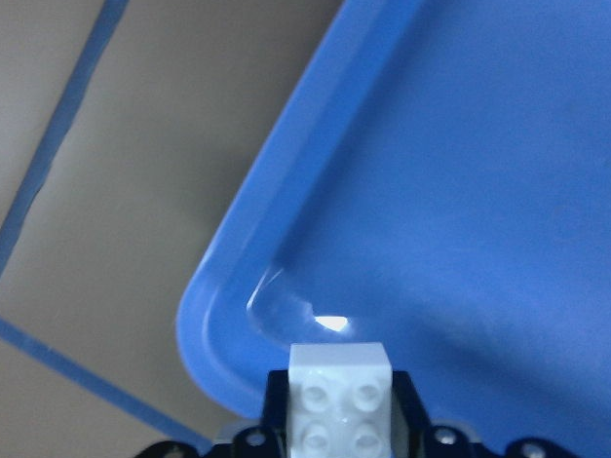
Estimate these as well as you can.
Measure how much further back point (463, 243) is relative to point (273, 420). Round it.
=> about 9 cm
What's the depth of point (304, 117) in this frame? Round it.
=> about 20 cm
Guess how far point (405, 415) is from the lens. Round it.
=> about 12 cm
Determine the distance from point (463, 243) to point (304, 117). Round it.
=> about 9 cm
How far from point (524, 103) is point (286, 266)? Round it.
=> about 13 cm
So is point (286, 266) further from the camera than 17 cm, would you say?
=> yes
Taking depth into account, what's the distance between point (405, 415) and point (273, 420)? Round it.
=> about 4 cm
